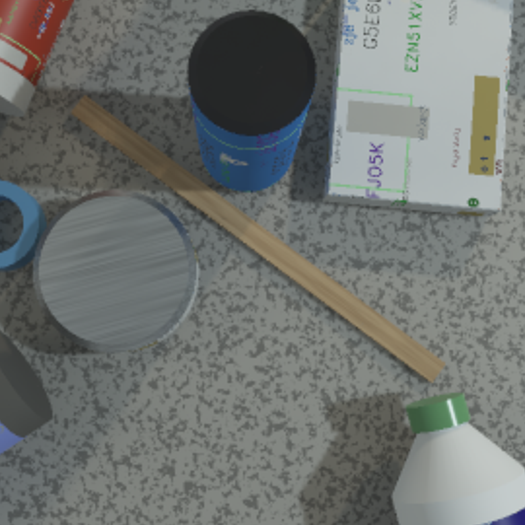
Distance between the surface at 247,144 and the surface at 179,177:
11.6 cm
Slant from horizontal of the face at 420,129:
0 degrees
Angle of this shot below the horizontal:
84 degrees
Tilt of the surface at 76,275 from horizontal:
0 degrees
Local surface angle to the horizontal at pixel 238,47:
0 degrees
